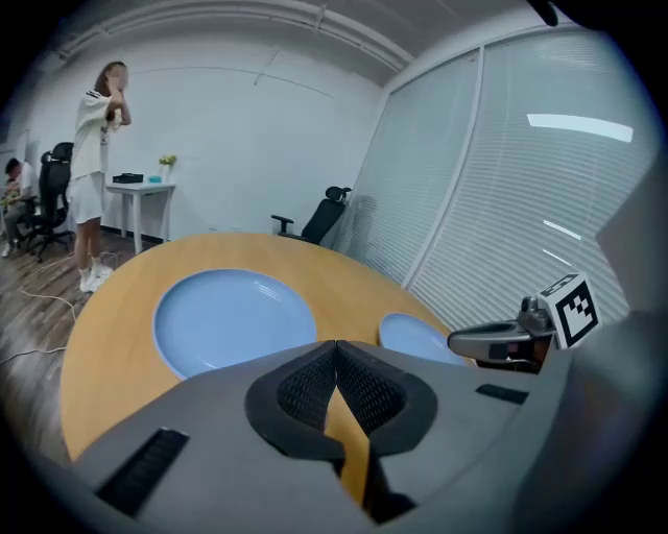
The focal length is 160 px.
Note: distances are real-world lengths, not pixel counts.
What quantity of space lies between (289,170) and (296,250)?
54.70 inches

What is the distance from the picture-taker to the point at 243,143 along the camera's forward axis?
1317mm

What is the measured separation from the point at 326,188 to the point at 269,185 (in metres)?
0.654

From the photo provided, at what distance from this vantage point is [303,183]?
169.3cm

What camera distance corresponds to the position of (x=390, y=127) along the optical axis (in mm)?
1161

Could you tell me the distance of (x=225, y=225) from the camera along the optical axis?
1634 millimetres

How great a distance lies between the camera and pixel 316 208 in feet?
6.108

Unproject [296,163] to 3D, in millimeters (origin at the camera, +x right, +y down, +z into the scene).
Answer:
(-433, -1141, 1578)

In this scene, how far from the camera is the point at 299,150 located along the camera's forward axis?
152.3cm

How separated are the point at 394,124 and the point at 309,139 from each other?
0.916 metres

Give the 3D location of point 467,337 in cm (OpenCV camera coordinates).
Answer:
(17.2, 9.6, 16.2)

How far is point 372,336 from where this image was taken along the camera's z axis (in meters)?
0.351

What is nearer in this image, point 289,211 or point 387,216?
point 387,216

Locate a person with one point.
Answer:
[97, 172]

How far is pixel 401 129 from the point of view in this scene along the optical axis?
102.5 centimetres

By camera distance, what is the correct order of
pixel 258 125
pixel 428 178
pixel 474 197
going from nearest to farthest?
pixel 474 197 → pixel 428 178 → pixel 258 125

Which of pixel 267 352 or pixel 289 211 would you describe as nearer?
pixel 267 352

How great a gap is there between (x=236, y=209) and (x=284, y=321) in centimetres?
183.4
